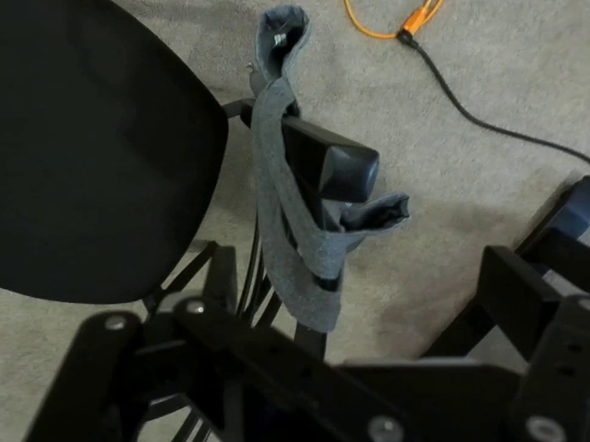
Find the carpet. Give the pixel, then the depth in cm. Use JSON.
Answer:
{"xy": [569, 80], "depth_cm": 103.7}

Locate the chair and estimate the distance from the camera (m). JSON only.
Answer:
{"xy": [53, 154], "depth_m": 0.600}

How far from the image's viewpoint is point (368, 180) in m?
0.200

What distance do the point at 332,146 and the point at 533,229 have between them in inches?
43.36

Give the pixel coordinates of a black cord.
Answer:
(532, 139)

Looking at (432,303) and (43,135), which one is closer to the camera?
(43,135)

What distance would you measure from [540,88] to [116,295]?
993mm

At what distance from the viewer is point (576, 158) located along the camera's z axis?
1.084 meters

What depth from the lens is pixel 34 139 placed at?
23.38 inches

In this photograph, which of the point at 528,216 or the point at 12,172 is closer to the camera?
the point at 12,172

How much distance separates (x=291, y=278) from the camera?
0.248 metres

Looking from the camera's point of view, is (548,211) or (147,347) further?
(548,211)

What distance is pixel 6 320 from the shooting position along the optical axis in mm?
1207

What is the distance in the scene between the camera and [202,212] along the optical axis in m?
0.677

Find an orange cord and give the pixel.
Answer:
(417, 20)

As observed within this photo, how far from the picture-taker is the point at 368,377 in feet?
0.303

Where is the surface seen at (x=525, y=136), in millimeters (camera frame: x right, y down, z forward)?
(535, -196, 1070)

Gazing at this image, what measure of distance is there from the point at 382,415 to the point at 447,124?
107.6 cm

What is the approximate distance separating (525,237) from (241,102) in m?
0.838

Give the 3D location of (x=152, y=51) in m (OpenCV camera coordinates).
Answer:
(-0.189, -0.224, 0.589)

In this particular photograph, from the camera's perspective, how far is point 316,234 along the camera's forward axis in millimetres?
220
